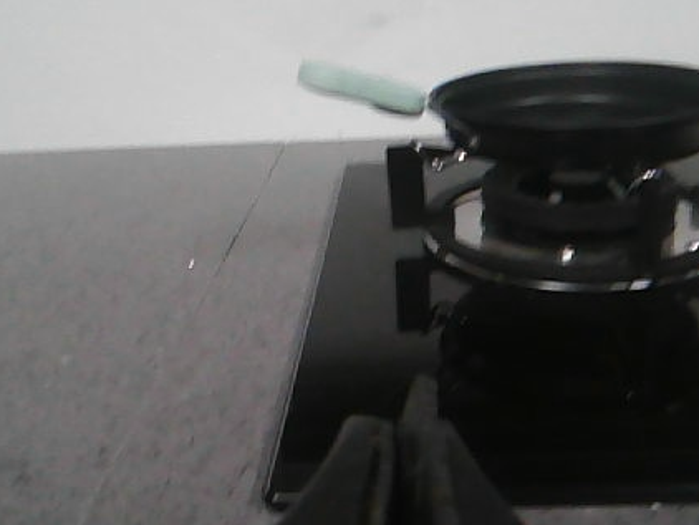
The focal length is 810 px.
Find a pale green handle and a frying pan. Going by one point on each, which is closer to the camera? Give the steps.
Pale green handle: pixel (396, 96), depth ≈ 39.6 cm
Frying pan: pixel (607, 108), depth ≈ 50.6 cm
Comparison: 39.6 < 50.6
Answer: pale green handle
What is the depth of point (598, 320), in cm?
37.5
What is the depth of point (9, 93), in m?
0.714
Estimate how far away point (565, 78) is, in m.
0.518
